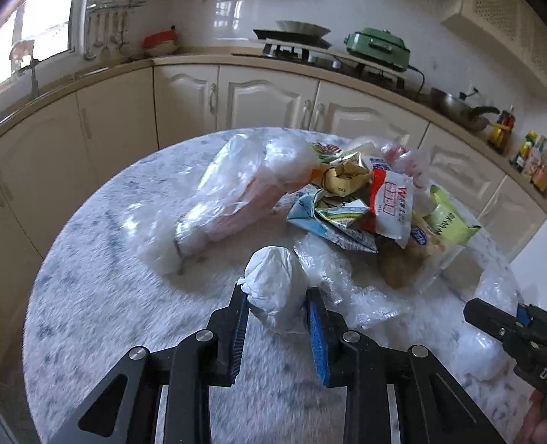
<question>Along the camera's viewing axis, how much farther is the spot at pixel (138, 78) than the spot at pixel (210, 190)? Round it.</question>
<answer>about 24 in</answer>
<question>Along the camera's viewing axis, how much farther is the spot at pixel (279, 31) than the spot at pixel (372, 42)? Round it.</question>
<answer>about 4 in</answer>
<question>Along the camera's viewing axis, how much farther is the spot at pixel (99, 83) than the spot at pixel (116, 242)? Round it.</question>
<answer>about 17 in</answer>
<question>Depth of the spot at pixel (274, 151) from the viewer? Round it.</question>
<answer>about 8 in</answer>
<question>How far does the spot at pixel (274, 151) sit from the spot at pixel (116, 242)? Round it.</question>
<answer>about 6 in</answer>
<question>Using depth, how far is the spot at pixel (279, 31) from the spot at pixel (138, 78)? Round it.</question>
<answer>about 26 in</answer>
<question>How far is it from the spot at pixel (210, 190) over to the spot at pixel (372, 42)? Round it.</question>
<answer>about 32 in</answer>
